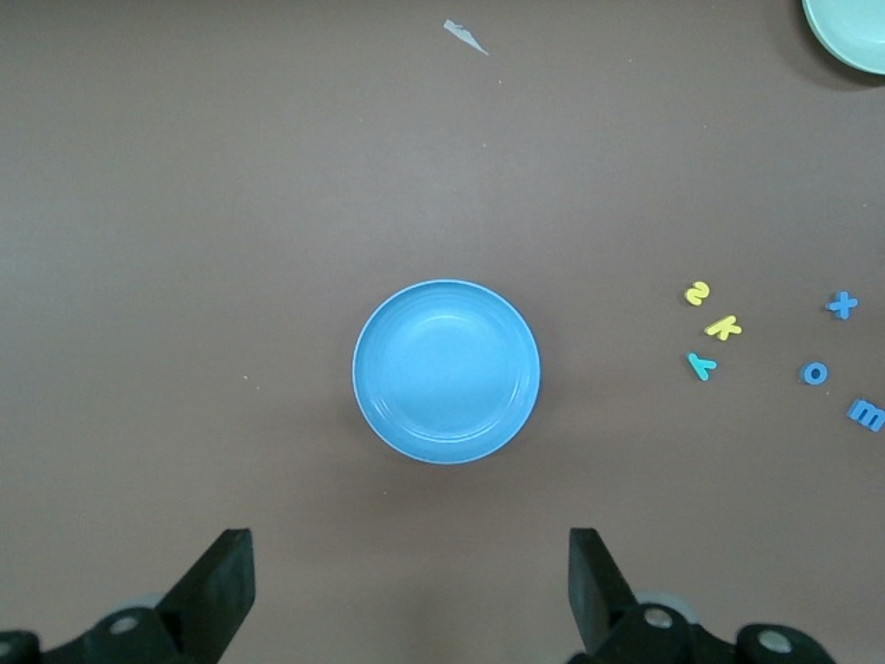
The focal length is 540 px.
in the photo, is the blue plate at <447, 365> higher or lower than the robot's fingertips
Higher.

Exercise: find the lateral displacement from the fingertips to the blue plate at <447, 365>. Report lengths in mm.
Right by 10 millimeters.

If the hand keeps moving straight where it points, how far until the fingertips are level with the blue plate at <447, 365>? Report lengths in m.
0.419 meters.

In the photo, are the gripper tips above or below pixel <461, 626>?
Above.

